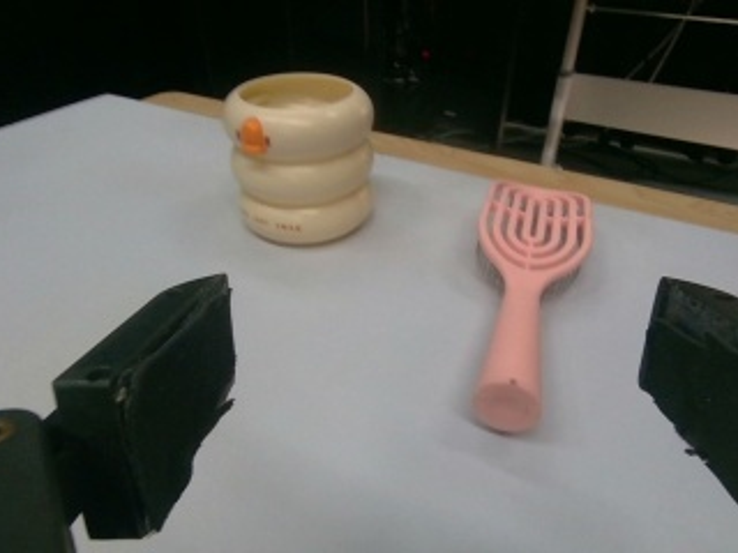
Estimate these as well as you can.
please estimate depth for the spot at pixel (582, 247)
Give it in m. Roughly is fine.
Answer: 0.31 m
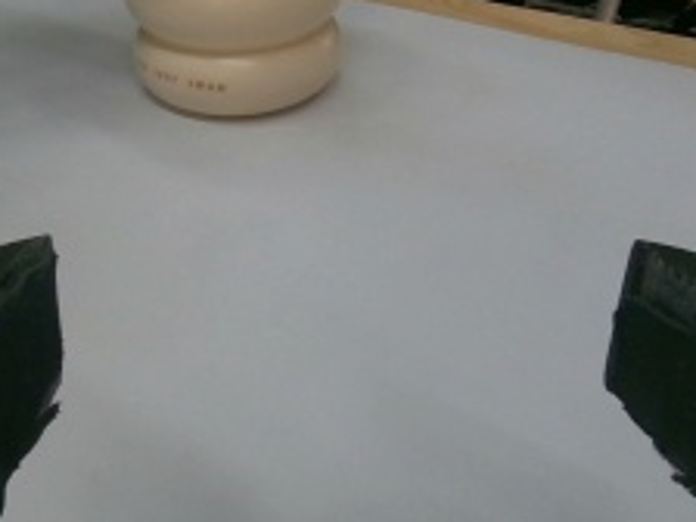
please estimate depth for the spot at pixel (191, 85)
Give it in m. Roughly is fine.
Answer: 0.29 m
